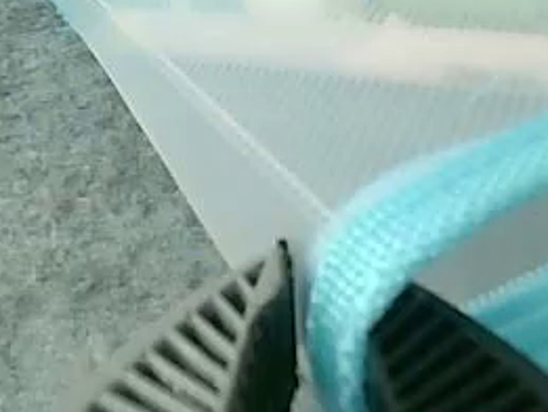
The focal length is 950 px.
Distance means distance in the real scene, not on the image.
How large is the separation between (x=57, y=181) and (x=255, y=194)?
6.5cm

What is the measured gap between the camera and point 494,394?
0.315 feet

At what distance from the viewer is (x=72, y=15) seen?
0.264 metres

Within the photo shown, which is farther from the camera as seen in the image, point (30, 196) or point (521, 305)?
point (30, 196)

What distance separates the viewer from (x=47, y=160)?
24.6cm

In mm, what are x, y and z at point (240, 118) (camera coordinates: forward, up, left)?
(207, 19, 7)

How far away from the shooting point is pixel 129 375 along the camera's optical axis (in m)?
0.102

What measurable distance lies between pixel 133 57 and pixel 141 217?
0.132 ft

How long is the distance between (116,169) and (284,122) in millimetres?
56

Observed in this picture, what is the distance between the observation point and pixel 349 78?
210 mm

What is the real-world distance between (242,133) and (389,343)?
102 millimetres

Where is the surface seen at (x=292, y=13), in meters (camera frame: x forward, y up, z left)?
(0.230, 0.047, -0.004)

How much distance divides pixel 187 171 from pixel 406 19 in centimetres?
6.2

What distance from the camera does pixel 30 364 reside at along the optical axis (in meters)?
0.220

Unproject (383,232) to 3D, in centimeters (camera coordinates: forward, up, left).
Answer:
(11.2, -0.3, -1.3)

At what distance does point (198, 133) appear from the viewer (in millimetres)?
217

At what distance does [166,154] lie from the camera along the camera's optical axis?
0.234 m

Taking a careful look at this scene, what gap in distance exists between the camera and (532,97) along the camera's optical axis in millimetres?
191

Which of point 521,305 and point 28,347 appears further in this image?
point 28,347

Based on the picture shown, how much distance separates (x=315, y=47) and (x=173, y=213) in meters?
0.052
